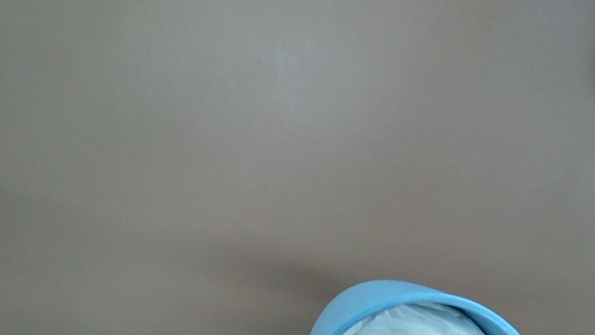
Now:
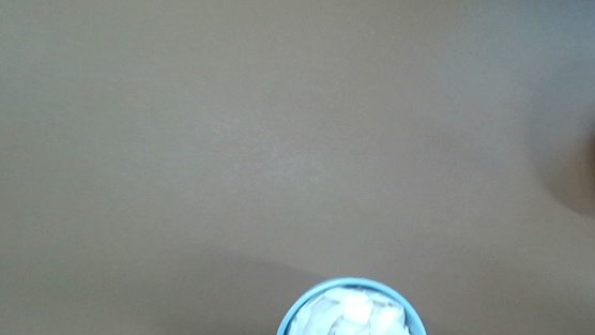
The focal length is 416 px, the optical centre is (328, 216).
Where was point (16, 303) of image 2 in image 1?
[256, 219]
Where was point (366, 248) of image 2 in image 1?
[484, 157]
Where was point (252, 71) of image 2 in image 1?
[396, 33]
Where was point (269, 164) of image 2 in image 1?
[414, 104]
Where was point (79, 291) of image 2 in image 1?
[296, 207]
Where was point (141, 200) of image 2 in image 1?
[329, 140]
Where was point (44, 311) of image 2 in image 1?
[275, 223]
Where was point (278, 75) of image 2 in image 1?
[416, 35]
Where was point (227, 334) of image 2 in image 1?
[396, 224]
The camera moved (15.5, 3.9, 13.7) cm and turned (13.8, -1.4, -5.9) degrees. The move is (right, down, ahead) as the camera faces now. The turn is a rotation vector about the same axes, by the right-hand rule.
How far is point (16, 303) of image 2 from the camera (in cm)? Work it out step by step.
Match in image 1: (256, 219)
Lens distortion: small
Corrected for the turn = (256, 219) rotated by (-13.8, 1.4, 5.9) degrees = (259, 314)
Shift in x = 259 - 16 = 243 px
Pixels from centre = 259 - 328 = -69 px
Depth = (focal length * move right - pixels from centre * move ahead) / shift = (416 * 15.5 - (-69) * 13.7) / 243 = (6448 - (-945.3)) / 243 = 7393.3 / 243 = 30.4 cm
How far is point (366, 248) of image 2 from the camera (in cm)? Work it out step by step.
Match in image 1: (484, 157)
Lens distortion: small
Corrected for the turn = (484, 157) rotated by (-13.8, 1.4, 5.9) degrees = (496, 275)
Shift in x = 496 - 366 = 130 px
Pixels from centre = 496 - 328 = 168 px
Depth = (focal length * move right - pixels from centre * move ahead) / shift = (416 * 15.5 - 168 * 13.7) / 130 = (6448 - 2301.6) / 130 = 4146.4 / 130 = 31.9 cm
